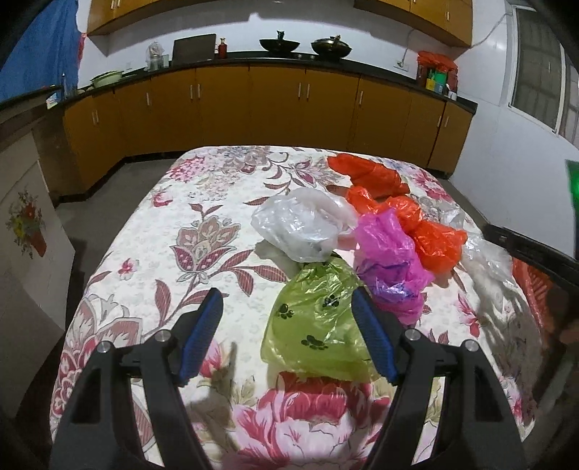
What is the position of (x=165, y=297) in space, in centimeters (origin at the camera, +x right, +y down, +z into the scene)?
(-10.7, 5.4, 16.7)

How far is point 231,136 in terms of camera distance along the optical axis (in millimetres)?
1492

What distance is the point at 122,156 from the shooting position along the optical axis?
1.429 meters

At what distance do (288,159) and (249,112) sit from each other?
1272 millimetres

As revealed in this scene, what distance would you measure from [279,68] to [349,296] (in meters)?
1.552

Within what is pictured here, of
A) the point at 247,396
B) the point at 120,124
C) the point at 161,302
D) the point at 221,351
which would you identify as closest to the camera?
the point at 247,396

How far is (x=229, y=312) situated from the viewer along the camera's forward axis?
0.545 feet

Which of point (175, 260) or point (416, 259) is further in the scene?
point (175, 260)

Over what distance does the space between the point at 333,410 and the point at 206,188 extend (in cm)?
30.5

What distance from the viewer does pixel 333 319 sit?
0.143m

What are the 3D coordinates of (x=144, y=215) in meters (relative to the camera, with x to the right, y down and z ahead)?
(-0.189, -0.027, 0.248)

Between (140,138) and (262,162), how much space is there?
169.3 centimetres

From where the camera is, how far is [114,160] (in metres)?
1.341

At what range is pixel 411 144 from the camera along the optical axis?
153.6 cm

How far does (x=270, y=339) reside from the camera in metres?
0.119

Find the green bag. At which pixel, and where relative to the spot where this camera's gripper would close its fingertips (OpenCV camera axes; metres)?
(318, 325), offset (0.020, 0.025, 0.008)

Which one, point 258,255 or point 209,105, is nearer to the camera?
point 258,255

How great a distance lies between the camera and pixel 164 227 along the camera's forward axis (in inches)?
9.17

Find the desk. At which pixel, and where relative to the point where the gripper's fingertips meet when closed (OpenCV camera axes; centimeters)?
[173, 231], offset (-13.0, -4.0, 10.0)
